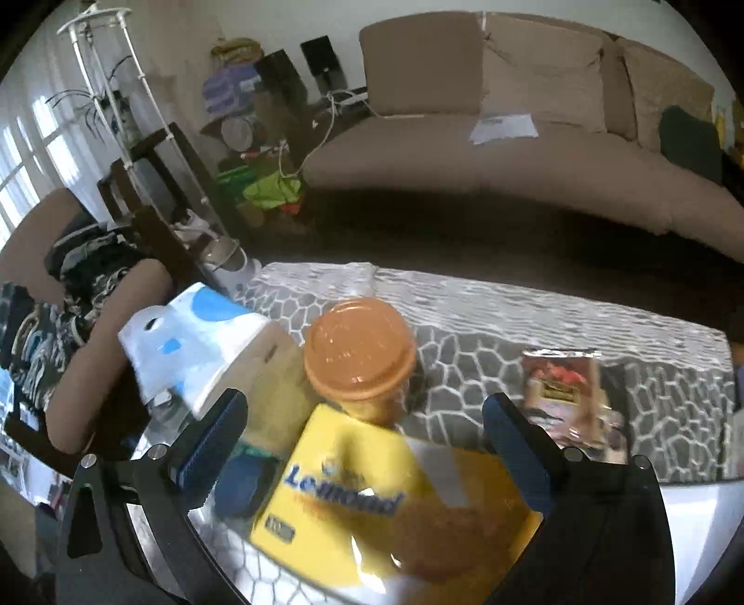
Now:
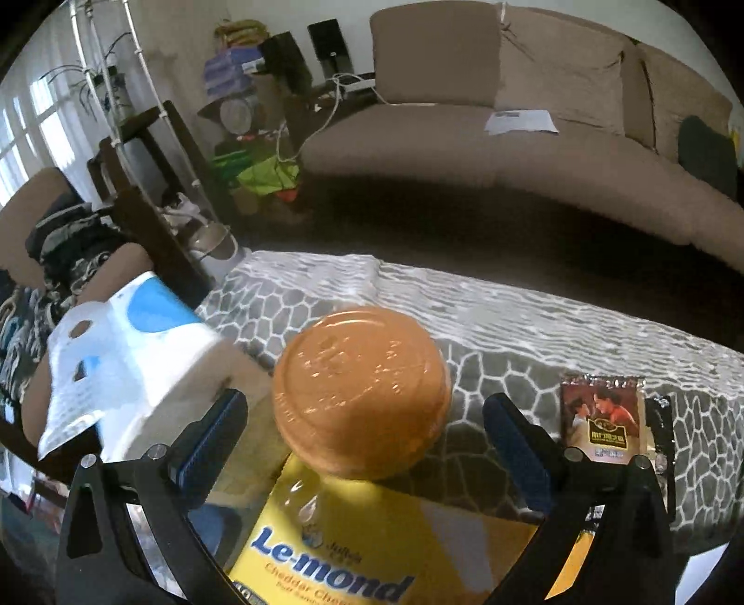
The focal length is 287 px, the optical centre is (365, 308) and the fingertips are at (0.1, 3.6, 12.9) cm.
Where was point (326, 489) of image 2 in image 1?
[340, 431]
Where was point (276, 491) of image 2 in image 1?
[304, 435]
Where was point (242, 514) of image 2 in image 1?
[276, 456]
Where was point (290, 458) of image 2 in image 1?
[315, 409]
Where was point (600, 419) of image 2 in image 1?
[553, 381]
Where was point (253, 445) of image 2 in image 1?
[282, 406]
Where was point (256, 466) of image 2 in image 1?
[286, 419]
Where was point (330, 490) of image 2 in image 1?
[343, 431]
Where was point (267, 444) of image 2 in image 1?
[294, 403]
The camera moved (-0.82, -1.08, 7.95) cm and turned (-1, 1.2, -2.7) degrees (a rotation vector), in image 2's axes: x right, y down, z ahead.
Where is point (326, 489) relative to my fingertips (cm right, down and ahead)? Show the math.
Same point in image 1: (340, 431)
Lens distortion: too large to triangulate
Depth: about 14.7 cm
Right of the camera: about -2.4 cm
Down from the camera: about 10.8 cm
From the fingertips = (right, down, depth) - fingertips = (-2.4, 10.8, 14.7) - (0.1, 3.6, 12.9) = (-2.5, 7.2, 1.8) cm
Between the fingers? no
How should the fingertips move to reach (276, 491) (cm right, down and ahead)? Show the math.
Same point in image 1: (304, 435)
Lens distortion: too large to triangulate
Depth: about 15.2 cm
Right of the camera: about -5.8 cm
Down from the camera: about 11.8 cm
From the fingertips = (right, down, depth) - fingertips = (-5.8, 11.8, 15.2) - (0.1, 3.6, 12.9) = (-5.9, 8.2, 2.3) cm
Between the fingers? no
